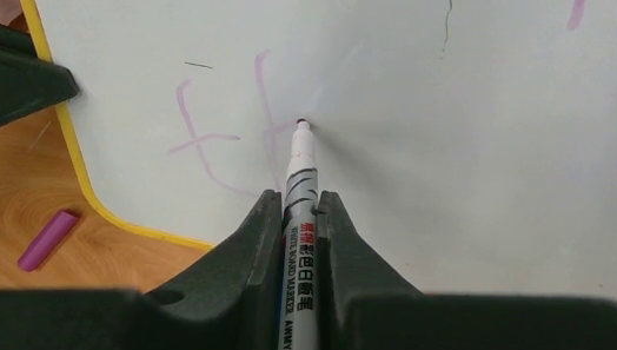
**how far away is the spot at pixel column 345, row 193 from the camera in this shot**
Roughly 21.4 centimetres

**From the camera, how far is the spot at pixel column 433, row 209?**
Roughly 20.5 centimetres

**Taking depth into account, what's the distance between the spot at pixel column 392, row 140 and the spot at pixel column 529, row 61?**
Roughly 5.6 centimetres

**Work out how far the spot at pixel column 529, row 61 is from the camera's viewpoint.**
Roughly 15.5 centimetres

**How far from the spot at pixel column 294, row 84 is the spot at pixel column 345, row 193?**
Roughly 5.4 centimetres

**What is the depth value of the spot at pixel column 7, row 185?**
Roughly 32.9 centimetres

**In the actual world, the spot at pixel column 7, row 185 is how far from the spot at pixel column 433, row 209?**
Roughly 27.3 centimetres

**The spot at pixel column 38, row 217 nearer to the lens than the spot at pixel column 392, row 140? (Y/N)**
N

